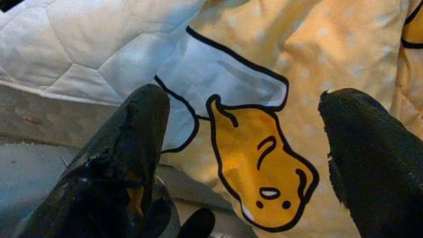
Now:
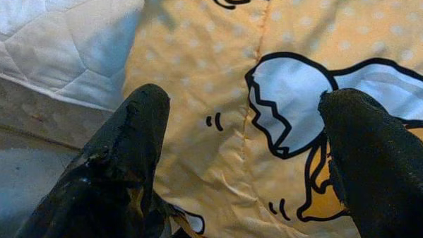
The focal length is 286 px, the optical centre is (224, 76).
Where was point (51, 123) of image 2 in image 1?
[46, 124]
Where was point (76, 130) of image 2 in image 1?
[72, 128]
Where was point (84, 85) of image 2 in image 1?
[72, 79]
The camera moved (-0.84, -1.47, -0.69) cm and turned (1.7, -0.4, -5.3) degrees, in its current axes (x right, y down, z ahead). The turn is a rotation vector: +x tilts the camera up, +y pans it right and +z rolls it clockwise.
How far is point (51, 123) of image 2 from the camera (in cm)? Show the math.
In image 1: (46, 124)
Lens distortion: small
Without the rotation = (46, 124) rotated by (-1.7, 0.4, 5.3) degrees = (44, 116)
Parallax in x = 44 - 51 = -7 px, too small to triangulate
Depth: about 53.4 cm
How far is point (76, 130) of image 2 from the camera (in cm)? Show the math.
In image 1: (72, 128)
Lens distortion: small
Without the rotation = (72, 128) rotated by (-1.7, 0.4, 5.3) degrees = (69, 122)
Parallax in y = 122 - 130 = -8 px, too small to triangulate
Depth: about 51.4 cm
